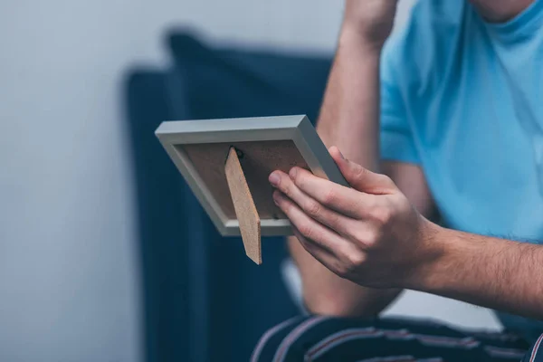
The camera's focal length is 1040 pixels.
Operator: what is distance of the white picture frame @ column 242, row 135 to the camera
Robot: ~37.9 inches
